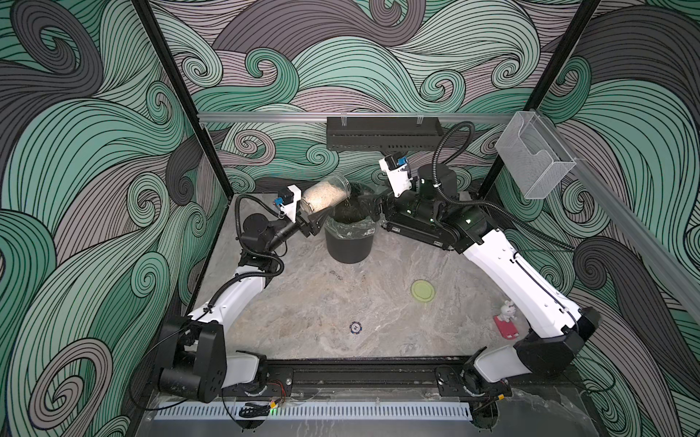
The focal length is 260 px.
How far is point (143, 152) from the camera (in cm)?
74.3
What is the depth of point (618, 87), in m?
0.666
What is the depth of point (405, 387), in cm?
74.6
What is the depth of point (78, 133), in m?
0.563
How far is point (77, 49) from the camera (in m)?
0.560
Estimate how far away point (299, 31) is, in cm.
78.7
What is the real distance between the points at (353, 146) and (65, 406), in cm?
103.9
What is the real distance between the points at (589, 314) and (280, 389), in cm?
71.5
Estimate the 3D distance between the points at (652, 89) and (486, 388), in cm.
77.7
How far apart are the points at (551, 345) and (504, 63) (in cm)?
84.1
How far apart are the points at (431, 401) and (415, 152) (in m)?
0.869
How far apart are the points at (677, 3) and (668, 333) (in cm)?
68.7
